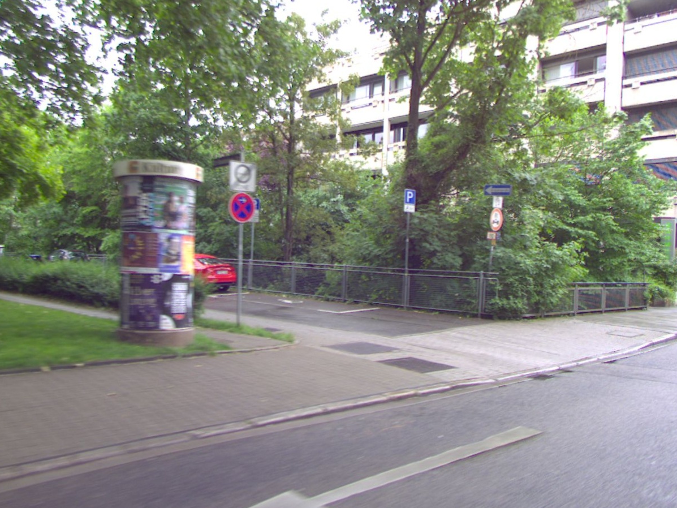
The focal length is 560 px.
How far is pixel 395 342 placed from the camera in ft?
35.8

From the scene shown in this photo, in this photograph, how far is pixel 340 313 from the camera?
49.6 ft

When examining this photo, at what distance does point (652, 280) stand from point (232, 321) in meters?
17.9

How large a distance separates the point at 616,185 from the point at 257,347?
59.5ft

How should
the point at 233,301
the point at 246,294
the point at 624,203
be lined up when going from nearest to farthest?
1. the point at 233,301
2. the point at 246,294
3. the point at 624,203

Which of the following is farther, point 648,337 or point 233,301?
point 233,301

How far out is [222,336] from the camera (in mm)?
10063

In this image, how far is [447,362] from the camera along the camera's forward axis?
9005mm

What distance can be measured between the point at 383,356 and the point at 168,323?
3.44 metres

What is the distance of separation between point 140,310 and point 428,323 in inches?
297

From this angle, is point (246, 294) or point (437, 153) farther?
point (246, 294)

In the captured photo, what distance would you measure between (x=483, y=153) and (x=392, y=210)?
4.13 m

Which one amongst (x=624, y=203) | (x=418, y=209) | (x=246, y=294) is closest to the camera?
(x=418, y=209)

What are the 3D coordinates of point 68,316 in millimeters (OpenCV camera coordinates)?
(-5442, 1208, 10768)

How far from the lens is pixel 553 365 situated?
989cm

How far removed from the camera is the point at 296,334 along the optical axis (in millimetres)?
11476

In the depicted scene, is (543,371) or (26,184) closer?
(543,371)

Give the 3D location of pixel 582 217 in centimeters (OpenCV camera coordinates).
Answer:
(857, -123, 2112)

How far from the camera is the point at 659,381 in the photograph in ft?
28.1

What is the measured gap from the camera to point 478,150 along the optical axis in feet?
59.3

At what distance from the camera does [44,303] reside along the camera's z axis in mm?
14074

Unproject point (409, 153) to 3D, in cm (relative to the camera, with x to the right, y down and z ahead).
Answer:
(226, -318, 1889)

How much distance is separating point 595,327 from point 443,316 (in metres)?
3.61
